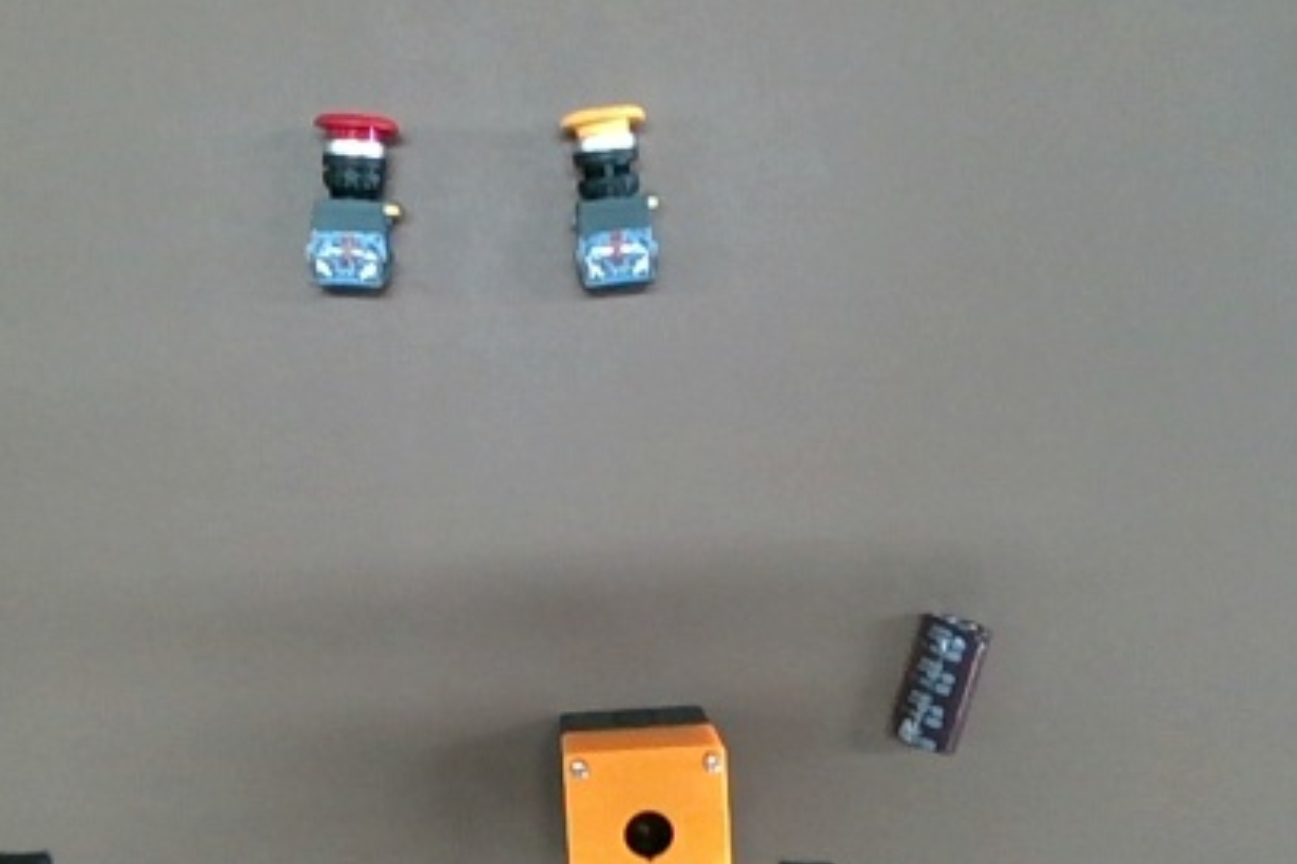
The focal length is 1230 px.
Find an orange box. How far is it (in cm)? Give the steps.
Location: (643, 767)
Edges: (567, 819), (729, 810)
Apparent span = √((729 − 567)² + (819 − 810)²) = 162 px
Physical span ≈ 7.1 cm
Depth = focal length × physical span / apparent span = 1230 × 7.1 / 162 = 53.9 cm
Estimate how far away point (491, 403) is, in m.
0.588
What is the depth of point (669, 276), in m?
0.583
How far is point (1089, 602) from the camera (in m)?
0.592
